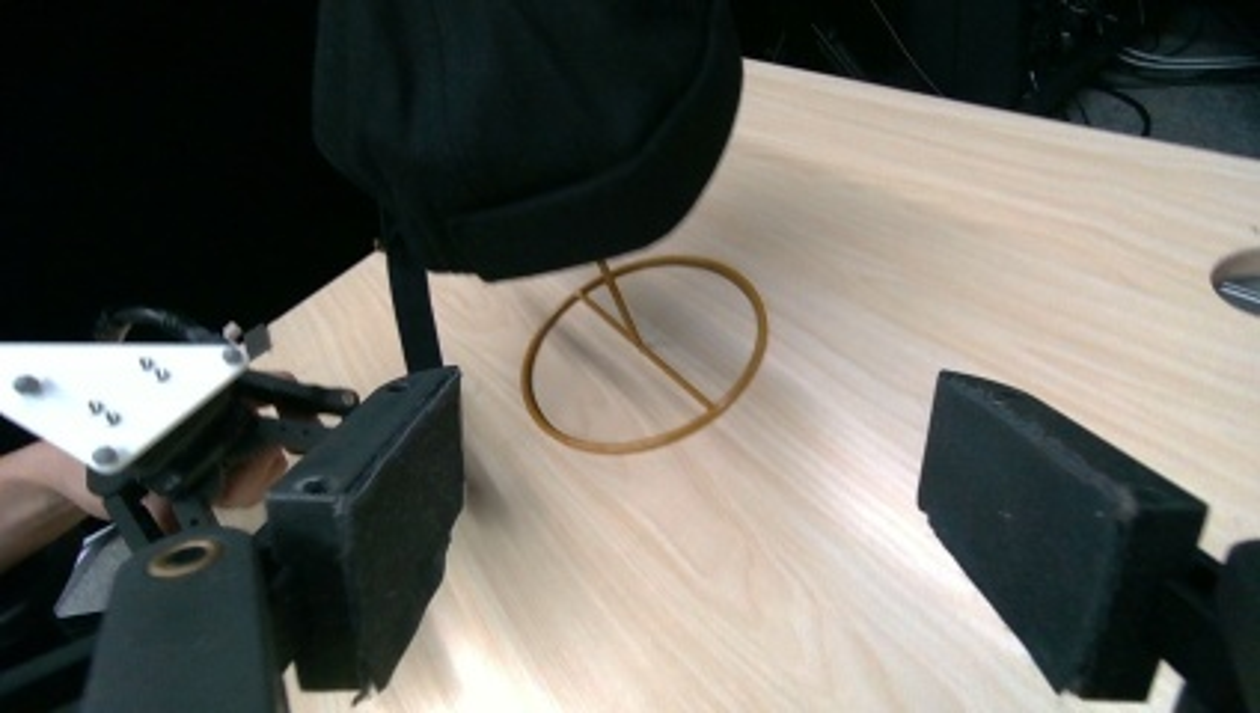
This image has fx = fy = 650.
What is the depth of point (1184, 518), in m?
0.06
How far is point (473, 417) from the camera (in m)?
0.42
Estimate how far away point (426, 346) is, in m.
0.29
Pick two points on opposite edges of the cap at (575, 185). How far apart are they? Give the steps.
Physical size ~ 13.6 cm
Endpoints: (358, 185), (705, 185)
Size in pixels = 705 - 358 = 347 px
